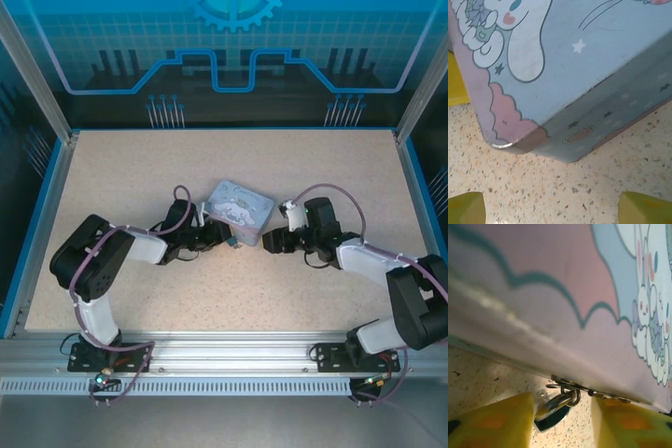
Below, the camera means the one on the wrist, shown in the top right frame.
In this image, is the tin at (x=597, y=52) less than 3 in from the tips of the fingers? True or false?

True.

